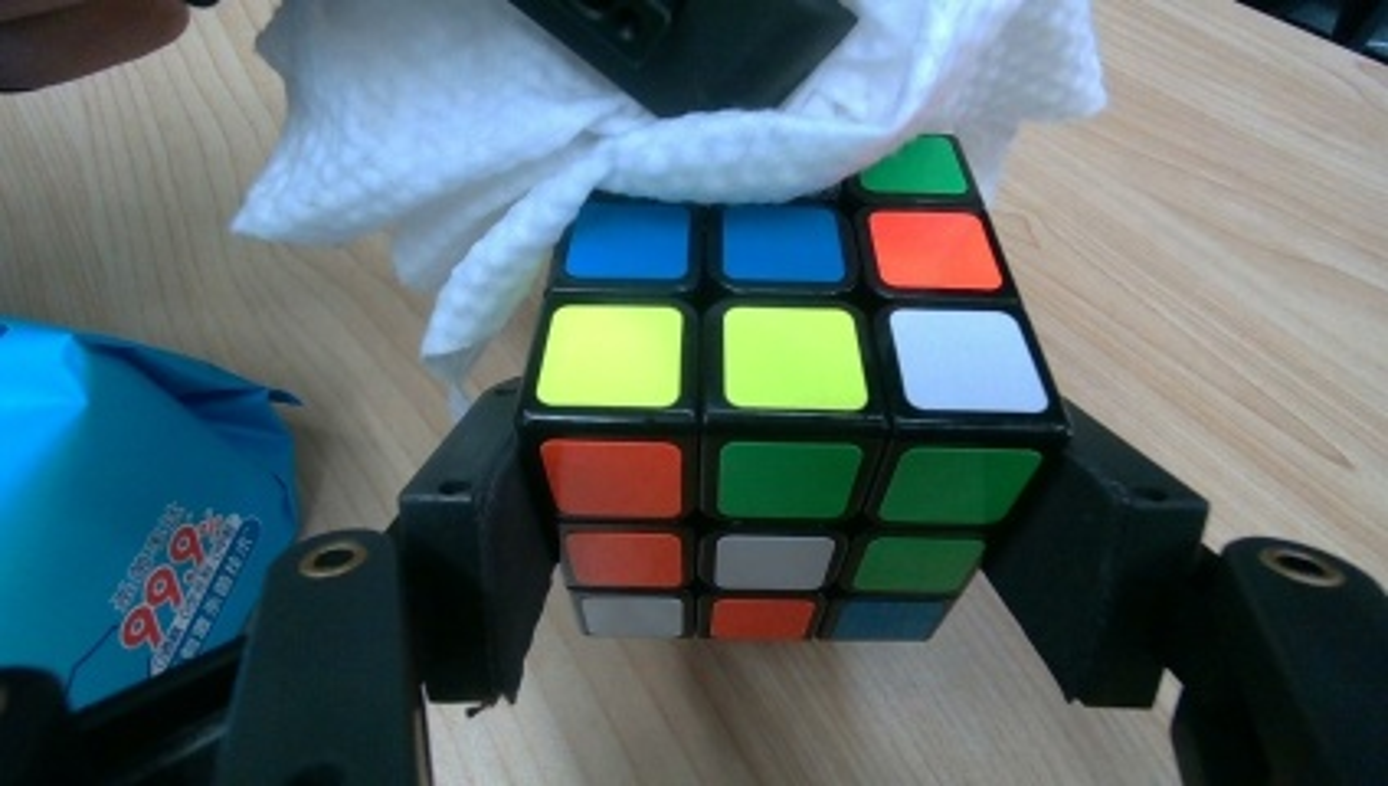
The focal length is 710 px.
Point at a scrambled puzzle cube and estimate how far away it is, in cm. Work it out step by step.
Location: (793, 427)
Opposite edges: (528, 461), (1046, 366)
Size in the image = sqrt((1046 - 528)**2 + (461 - 366)**2) = 527 px
Real size ~ 5.4 cm
Distance from the camera = focal length * real size / size in the image = 710 * 5.4 / 527 = 7.3 cm
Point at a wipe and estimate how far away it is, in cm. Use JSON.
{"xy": [459, 132], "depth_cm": 9.6}
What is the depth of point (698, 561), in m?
0.09
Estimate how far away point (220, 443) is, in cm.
13.2
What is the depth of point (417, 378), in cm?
18.3
